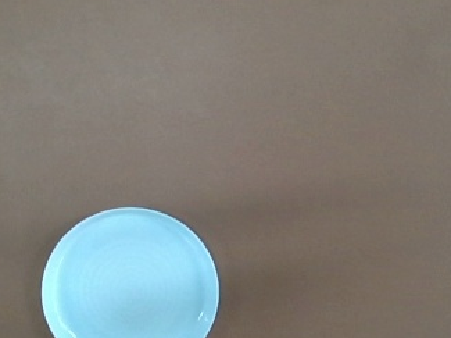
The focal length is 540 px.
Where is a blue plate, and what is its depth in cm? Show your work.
Pixel: (129, 284)
Edge pixels: (42, 292), (218, 292)
Size in pixels = 218 - 42 = 176 px
True size ≈ 18.4 cm
Depth = focal length · true size / size in pixels = 540 · 18.4 / 176 = 56.5 cm
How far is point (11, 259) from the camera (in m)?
0.56
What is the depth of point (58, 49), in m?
0.53
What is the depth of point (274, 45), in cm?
54.8
